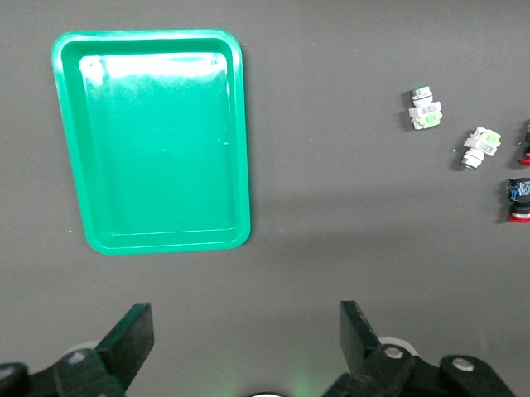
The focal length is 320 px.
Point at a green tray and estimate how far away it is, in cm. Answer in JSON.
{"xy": [157, 140], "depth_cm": 51.2}
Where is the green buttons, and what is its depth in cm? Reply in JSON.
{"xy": [425, 109], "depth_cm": 51.0}
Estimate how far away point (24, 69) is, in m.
0.473
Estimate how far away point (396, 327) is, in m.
0.635
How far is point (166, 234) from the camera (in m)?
0.551
